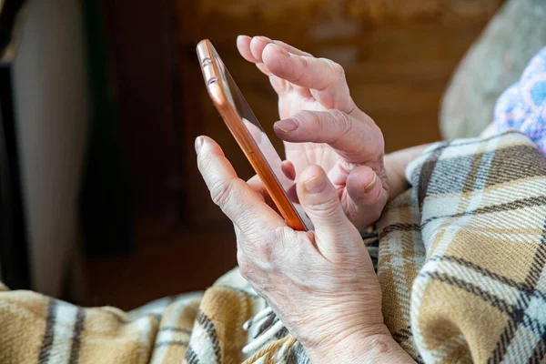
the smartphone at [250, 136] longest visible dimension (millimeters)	135
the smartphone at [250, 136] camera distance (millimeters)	578
